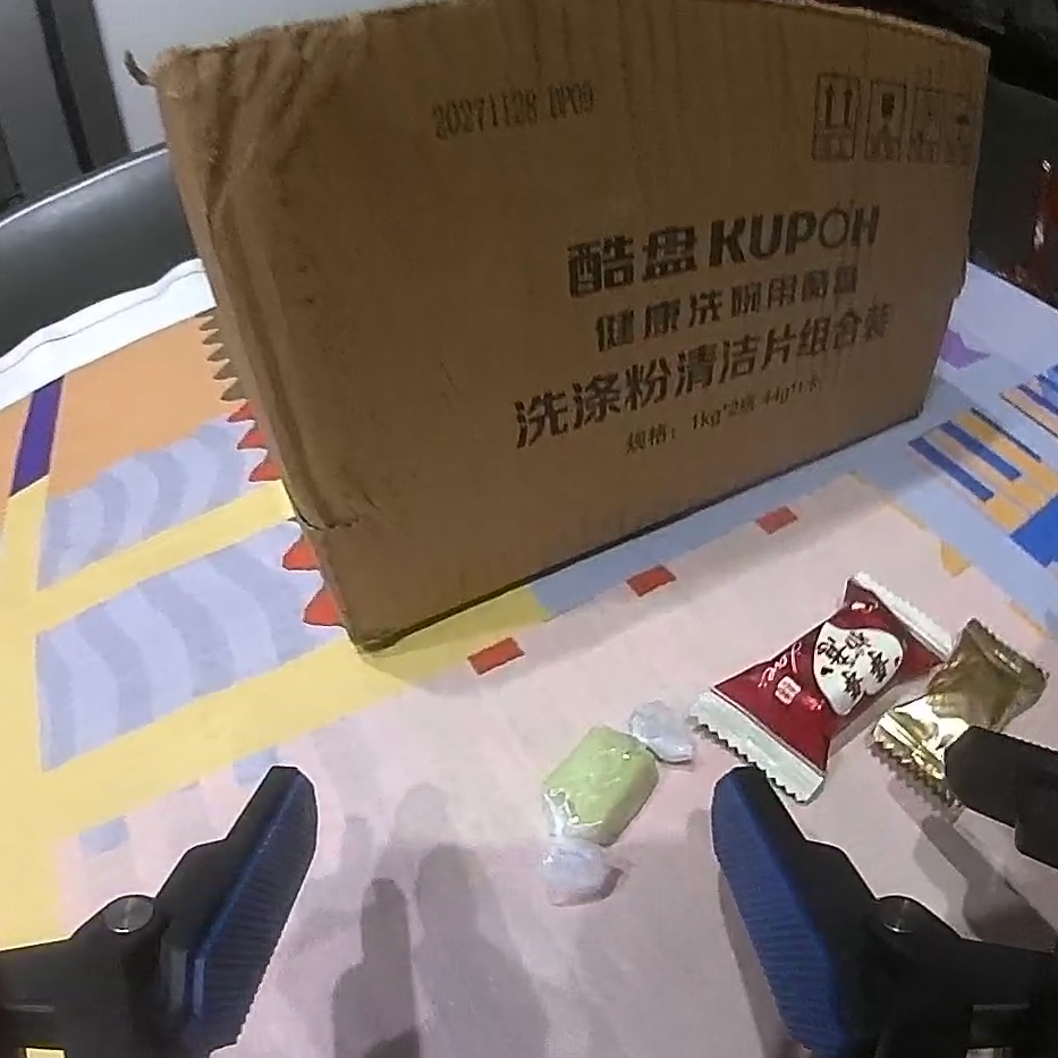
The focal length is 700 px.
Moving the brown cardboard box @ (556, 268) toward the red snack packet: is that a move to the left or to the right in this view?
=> Right.
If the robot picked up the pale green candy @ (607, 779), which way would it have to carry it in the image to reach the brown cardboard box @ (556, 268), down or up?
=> Up.
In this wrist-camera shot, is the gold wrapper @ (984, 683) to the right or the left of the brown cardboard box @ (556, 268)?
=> Right.
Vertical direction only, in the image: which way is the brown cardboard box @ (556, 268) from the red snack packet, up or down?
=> Up.
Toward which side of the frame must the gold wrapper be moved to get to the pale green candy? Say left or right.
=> Left.
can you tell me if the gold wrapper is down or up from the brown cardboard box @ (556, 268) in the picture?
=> Down.
